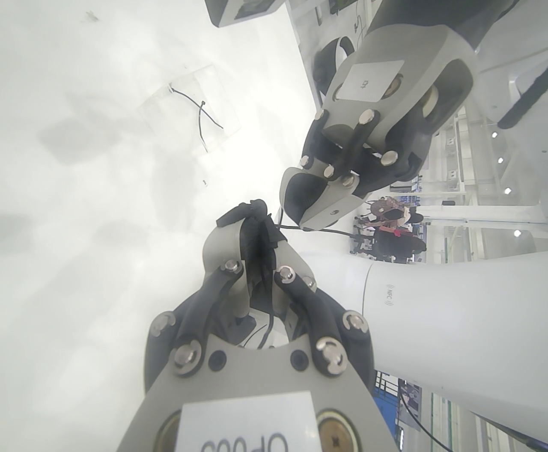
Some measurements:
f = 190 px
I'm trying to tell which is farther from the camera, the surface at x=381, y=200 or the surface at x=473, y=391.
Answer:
the surface at x=381, y=200
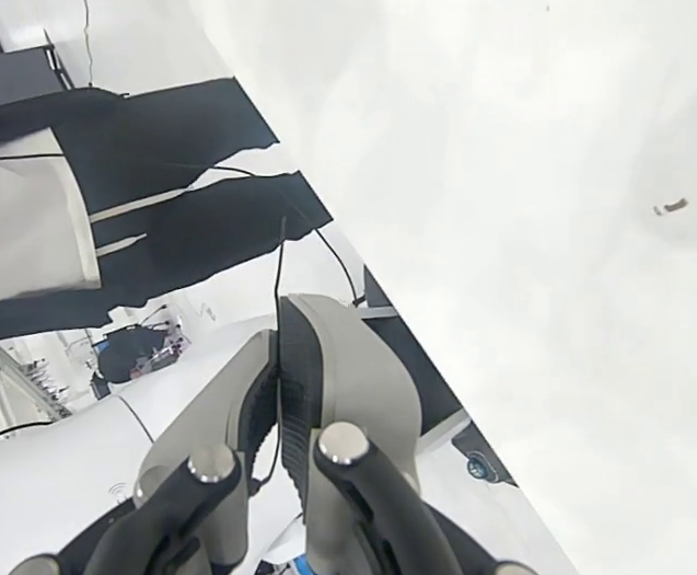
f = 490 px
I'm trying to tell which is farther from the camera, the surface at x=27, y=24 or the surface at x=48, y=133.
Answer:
the surface at x=27, y=24
